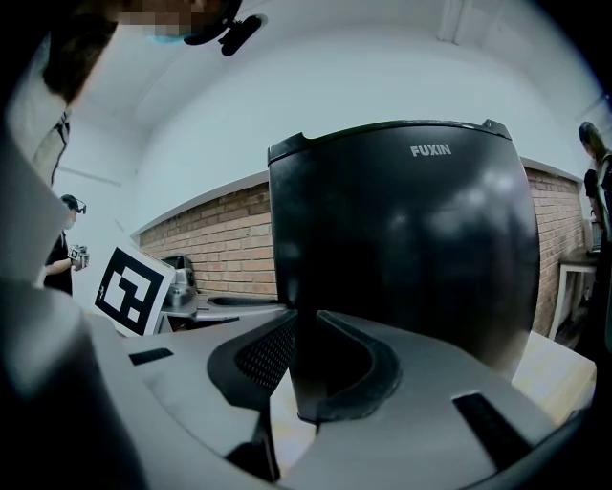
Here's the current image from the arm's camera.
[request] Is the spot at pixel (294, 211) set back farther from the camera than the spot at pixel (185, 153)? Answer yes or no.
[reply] no
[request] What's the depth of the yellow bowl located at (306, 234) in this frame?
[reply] This image doesn't seem to have a yellow bowl in it.
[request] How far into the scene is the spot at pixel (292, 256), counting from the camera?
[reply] 162 millimetres
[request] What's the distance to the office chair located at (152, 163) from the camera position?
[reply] I can't tell, because I don't see any office chair.
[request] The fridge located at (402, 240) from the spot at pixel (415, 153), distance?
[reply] 99 millimetres
